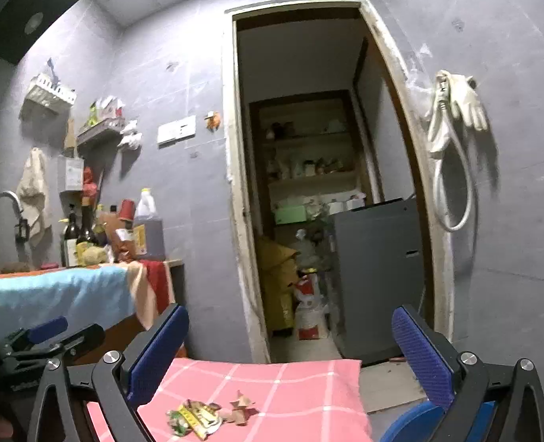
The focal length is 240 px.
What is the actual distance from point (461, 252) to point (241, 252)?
814 millimetres

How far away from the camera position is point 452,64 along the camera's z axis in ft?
1.806

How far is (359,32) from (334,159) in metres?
1.154

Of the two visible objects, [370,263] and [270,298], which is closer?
[370,263]

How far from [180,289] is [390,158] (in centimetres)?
150.7

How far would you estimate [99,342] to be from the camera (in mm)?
141

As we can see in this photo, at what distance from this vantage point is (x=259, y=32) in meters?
1.239

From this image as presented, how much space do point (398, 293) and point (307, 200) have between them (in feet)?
3.944

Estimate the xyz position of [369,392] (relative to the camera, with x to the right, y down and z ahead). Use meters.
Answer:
(0.446, 0.796, 0.858)

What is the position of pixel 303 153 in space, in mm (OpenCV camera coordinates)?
(281, -610, 2138)

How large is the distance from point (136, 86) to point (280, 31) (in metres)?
0.966

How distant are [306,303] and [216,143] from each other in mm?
1252

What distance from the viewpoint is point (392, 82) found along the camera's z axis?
84.1cm

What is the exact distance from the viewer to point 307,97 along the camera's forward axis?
2.126 meters

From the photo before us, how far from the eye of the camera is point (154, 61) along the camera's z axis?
0.951 metres

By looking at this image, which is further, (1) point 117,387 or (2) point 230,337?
(2) point 230,337

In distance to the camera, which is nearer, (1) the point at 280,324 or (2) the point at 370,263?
(2) the point at 370,263

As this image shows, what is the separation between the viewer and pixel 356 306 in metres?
1.091

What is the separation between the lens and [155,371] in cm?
7.2

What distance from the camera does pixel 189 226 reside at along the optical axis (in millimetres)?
850

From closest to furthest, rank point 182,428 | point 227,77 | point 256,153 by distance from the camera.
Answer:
point 182,428 → point 227,77 → point 256,153

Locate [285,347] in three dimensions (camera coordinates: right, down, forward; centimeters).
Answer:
(8.5, 88.0, 153.9)

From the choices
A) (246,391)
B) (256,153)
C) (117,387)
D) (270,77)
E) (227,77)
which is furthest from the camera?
(256,153)
